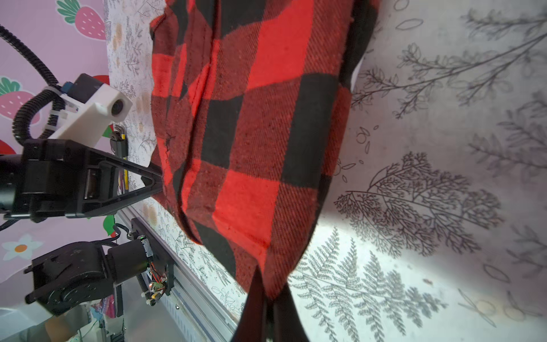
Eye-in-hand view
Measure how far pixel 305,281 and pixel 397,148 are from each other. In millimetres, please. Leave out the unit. 119
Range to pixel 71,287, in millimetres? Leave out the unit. 278
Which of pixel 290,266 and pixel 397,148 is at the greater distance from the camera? pixel 397,148
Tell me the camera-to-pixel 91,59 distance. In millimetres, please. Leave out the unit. 499
